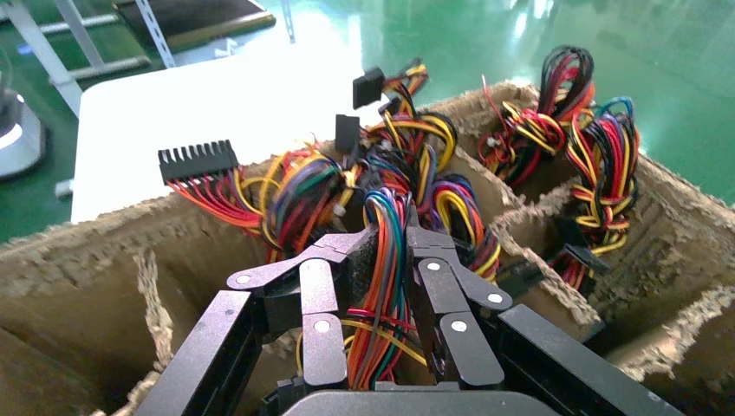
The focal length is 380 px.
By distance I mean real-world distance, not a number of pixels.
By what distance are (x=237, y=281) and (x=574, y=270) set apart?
0.21m

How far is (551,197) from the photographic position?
0.25 meters

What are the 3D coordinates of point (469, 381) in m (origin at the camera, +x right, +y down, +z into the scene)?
(0.020, 0.033, 0.074)

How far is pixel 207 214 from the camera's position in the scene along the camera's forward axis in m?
0.23

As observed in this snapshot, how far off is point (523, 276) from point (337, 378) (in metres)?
0.16

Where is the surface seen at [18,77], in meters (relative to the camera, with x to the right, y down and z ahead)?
(-2.021, -0.778, 2.156)

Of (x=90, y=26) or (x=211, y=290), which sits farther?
(x=90, y=26)

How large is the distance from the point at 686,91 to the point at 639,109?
334 mm

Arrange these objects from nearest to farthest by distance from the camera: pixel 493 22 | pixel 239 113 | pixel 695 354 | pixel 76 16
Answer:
1. pixel 695 354
2. pixel 239 113
3. pixel 76 16
4. pixel 493 22

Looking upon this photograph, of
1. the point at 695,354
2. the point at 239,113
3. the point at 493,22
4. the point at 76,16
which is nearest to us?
the point at 695,354

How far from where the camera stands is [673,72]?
2021 millimetres

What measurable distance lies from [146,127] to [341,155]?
633 millimetres

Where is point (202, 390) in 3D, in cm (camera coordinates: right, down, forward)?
(-3.3, 3.5, 7.3)

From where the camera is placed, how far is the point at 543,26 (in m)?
2.42

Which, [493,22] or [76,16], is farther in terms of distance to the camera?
[493,22]

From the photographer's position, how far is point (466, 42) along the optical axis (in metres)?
2.30

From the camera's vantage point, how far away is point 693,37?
2257 millimetres

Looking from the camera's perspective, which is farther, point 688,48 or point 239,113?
point 688,48

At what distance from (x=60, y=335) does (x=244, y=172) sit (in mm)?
150

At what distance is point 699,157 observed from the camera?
1590 mm

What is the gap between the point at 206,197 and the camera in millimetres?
218

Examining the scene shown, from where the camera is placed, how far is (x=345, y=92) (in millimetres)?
763

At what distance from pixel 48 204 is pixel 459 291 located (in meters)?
1.90
